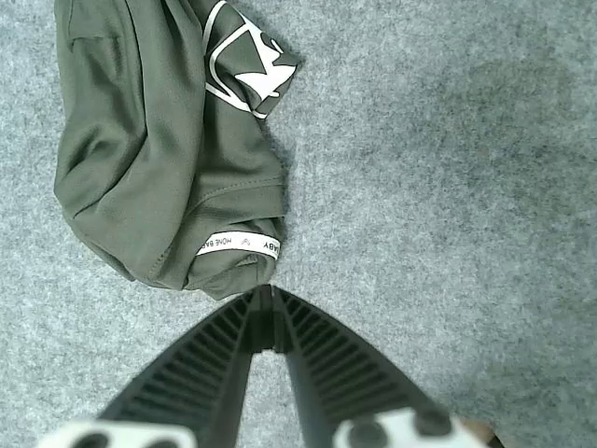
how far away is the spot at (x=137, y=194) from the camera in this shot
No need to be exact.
approx. 22 centimetres
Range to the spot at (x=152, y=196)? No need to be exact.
approx. 22 centimetres
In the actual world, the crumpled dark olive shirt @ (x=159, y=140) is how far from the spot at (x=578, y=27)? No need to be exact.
approx. 22 centimetres
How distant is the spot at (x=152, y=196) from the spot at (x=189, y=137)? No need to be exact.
approx. 4 centimetres
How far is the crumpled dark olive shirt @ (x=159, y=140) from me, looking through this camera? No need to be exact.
approx. 21 centimetres
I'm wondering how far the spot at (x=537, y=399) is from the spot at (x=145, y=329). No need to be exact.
approx. 24 centimetres
